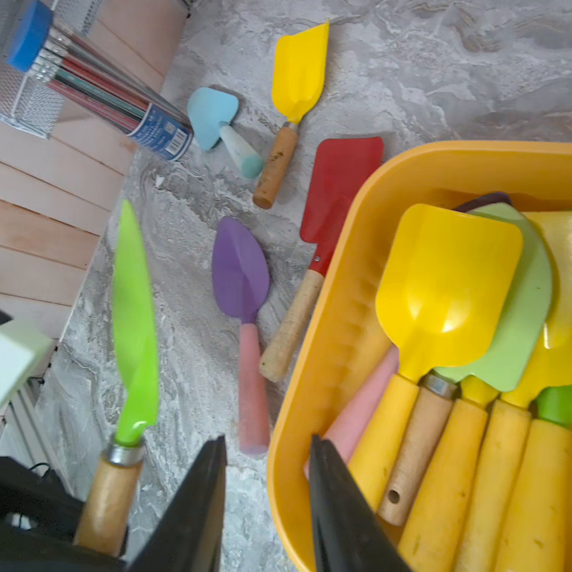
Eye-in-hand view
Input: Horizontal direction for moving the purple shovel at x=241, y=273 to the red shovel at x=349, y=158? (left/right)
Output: Right
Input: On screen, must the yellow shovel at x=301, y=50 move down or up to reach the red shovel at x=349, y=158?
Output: Down
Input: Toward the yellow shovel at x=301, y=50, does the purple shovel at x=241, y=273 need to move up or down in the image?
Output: Up
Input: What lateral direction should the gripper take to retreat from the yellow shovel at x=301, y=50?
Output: Left
